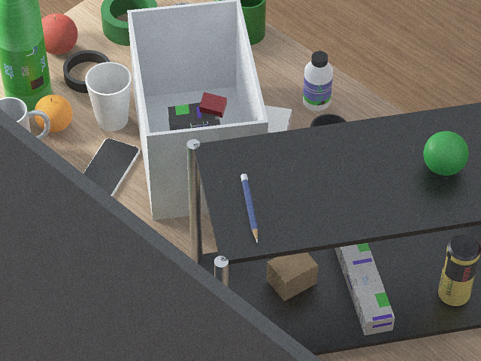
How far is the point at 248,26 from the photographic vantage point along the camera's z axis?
8.484 ft

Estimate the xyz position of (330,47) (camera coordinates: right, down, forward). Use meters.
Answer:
(0.239, -0.355, 3.575)

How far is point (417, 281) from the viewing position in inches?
88.65

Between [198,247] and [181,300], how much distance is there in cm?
45.2

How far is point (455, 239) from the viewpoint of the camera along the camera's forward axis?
2.140 m

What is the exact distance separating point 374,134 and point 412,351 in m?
0.368

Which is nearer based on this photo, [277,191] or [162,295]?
[162,295]

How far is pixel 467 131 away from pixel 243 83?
501 mm

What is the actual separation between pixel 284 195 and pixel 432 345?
0.392 meters

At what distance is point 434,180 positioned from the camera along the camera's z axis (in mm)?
2022

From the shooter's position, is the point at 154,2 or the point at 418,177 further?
the point at 154,2

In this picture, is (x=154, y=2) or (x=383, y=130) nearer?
(x=383, y=130)

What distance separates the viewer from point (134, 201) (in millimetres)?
2371

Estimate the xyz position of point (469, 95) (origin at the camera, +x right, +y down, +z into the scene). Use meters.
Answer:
(0.590, -0.218, 3.464)

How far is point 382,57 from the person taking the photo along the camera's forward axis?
11.651 ft

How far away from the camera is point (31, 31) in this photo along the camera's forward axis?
237.0cm

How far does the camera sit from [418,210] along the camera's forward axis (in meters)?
1.986
